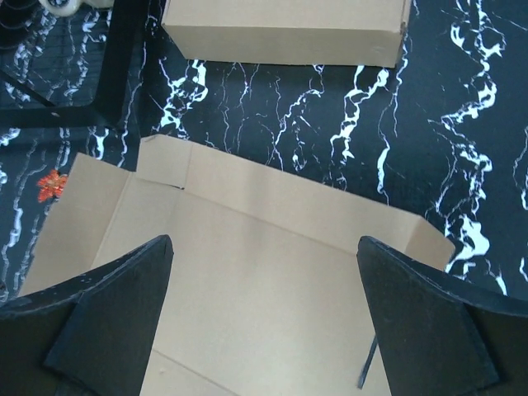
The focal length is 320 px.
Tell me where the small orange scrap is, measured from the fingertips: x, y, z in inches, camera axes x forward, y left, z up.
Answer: (10.8, 11.2, 1.7)
